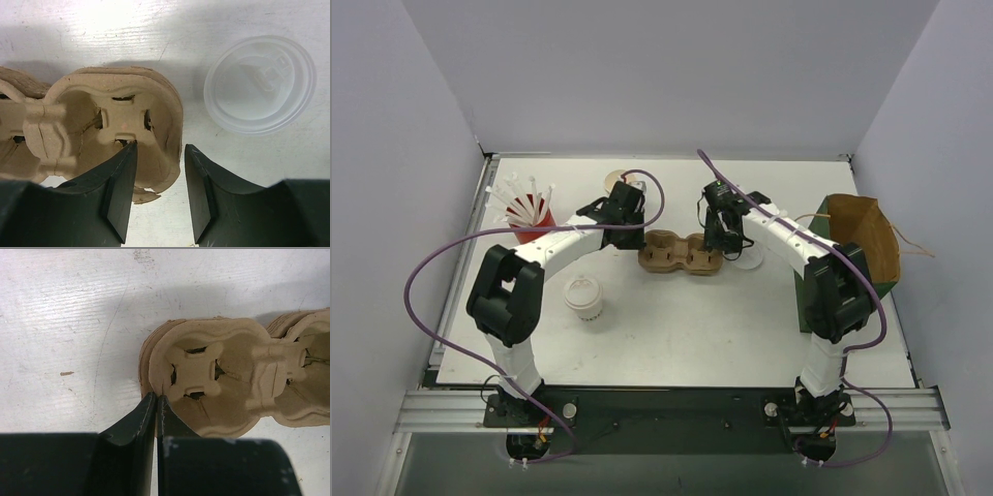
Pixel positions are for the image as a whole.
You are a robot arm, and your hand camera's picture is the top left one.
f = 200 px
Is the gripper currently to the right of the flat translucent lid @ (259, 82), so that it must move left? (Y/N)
N

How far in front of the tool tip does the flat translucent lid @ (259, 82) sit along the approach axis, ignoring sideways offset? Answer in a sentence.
Looking down the gripper's axis, the fingertips are behind the flat translucent lid @ (259, 82) by 2.7 inches.

